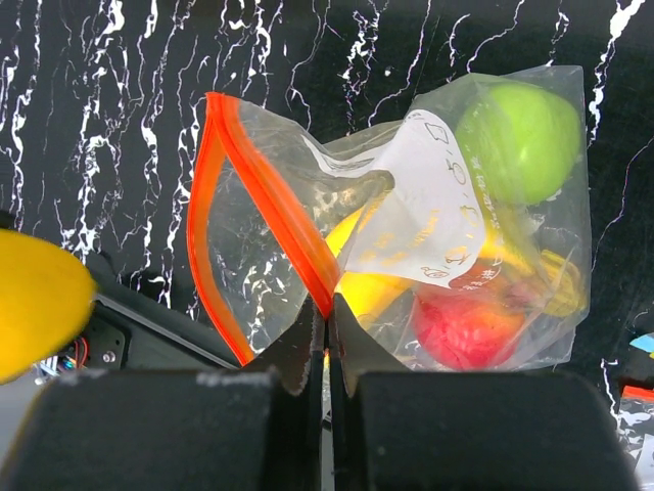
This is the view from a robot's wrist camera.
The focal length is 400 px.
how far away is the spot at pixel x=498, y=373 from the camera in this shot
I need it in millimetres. Roughly 34 millimetres.
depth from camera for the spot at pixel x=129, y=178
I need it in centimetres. I'd estimate 45.1 centimetres.
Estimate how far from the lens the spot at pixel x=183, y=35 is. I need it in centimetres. Estimated at 40.9 centimetres.
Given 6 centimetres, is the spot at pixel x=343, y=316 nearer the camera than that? No.
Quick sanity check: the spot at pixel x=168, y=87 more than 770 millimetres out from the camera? No.
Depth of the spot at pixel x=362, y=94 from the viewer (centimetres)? Estimated at 34.9 centimetres.
